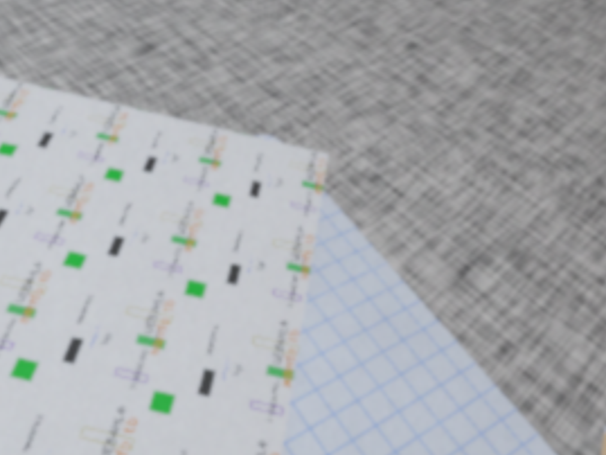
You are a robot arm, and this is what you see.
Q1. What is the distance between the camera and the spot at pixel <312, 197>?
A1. 13.5 in.

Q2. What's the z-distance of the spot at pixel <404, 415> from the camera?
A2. 11.0 in.

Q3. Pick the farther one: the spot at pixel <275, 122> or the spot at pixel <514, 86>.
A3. The spot at pixel <514, 86>.

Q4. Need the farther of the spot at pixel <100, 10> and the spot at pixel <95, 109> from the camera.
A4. The spot at pixel <100, 10>.

